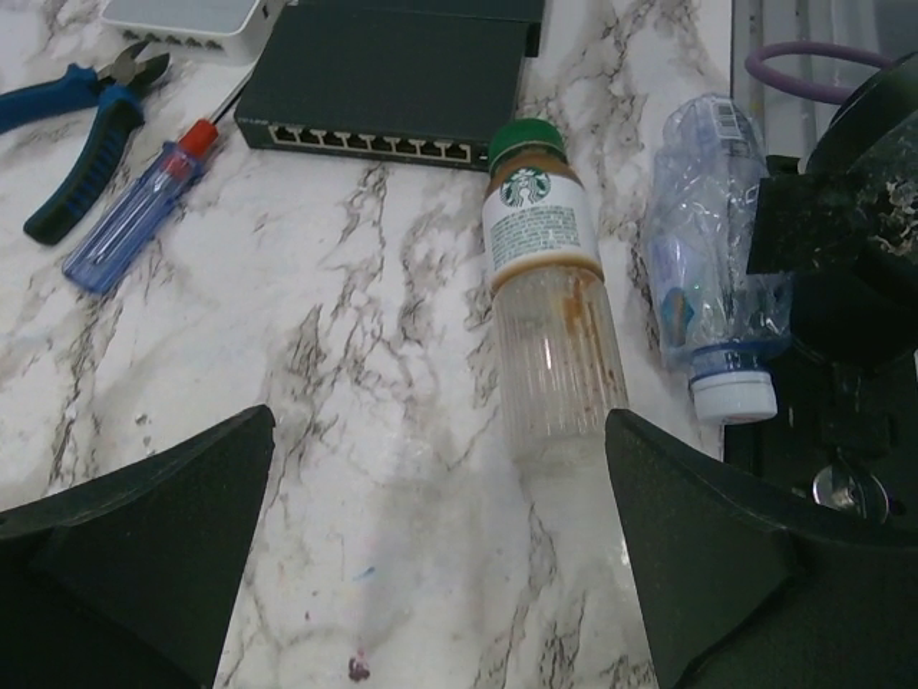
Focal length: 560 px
How far ahead of the fingertips is the green cap at (518, 135), measured along the gripper's pointing direction? Answer in centimetres. Roughly is fine. Don't use digits.
eighteen centimetres
How far must the jaws travel forward to reach the level of the small screwdriver at (96, 266)? Answer in centimetres. Roughly is fine. Don't use digits.
fourteen centimetres
What distance separates the bottle at (562, 379) from the camera? Answer in centimetres. Roughly is fine. Don't use digits.
twenty-two centimetres
Relative to the gripper, is the green cap at (518, 135) on the left? Yes or no?
no
Is the gripper lined up with the bottle at (562, 379) to within 3 centimetres? Yes or no?
no
